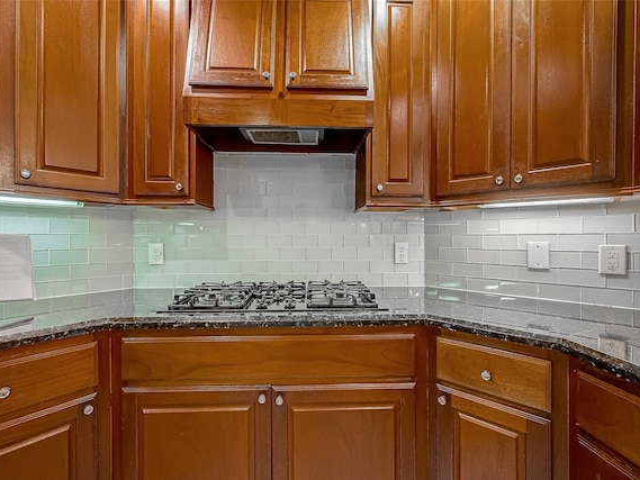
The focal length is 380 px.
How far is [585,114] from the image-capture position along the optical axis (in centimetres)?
122

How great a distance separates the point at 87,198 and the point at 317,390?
3.75ft

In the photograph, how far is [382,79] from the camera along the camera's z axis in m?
1.59

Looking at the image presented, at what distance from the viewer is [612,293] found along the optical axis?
4.77ft

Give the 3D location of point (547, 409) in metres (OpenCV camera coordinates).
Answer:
(0.67, 0.50, 1.13)

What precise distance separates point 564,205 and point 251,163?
143 centimetres

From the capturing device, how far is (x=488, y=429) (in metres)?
1.25

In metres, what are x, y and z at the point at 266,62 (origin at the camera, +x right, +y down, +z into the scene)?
(-0.22, -0.72, 1.52)

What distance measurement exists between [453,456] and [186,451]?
3.08ft

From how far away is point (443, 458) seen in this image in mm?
1362

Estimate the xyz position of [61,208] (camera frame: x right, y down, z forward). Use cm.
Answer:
(-117, -14, 167)

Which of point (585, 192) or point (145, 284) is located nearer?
point (585, 192)

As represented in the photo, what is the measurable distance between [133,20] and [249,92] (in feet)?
1.87

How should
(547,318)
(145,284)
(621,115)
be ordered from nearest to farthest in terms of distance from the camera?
(621,115), (547,318), (145,284)

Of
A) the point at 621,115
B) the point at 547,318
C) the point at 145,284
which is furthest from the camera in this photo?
the point at 145,284

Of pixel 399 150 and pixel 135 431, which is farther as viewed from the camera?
pixel 399 150

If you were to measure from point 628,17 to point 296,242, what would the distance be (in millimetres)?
1490

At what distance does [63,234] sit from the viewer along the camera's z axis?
168cm

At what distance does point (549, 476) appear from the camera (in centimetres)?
114

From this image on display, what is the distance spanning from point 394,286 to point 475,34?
3.89 ft

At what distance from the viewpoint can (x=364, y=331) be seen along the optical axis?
4.49 feet

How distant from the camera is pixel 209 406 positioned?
4.36 feet

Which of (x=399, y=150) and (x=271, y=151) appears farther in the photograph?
(x=271, y=151)
